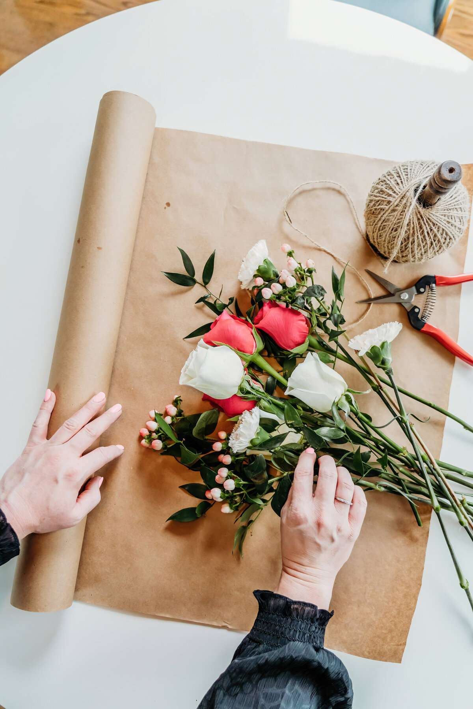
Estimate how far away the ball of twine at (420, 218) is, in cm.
66.7
